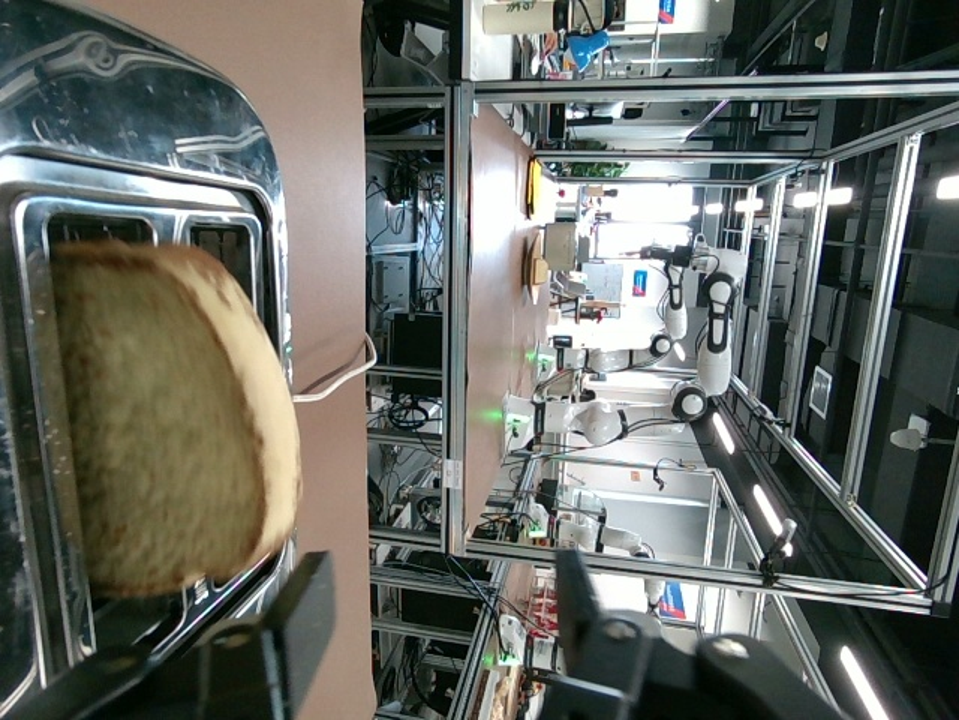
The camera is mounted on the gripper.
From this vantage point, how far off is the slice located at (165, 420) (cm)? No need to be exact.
About 15 centimetres
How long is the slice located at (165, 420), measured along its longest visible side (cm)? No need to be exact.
About 10 centimetres
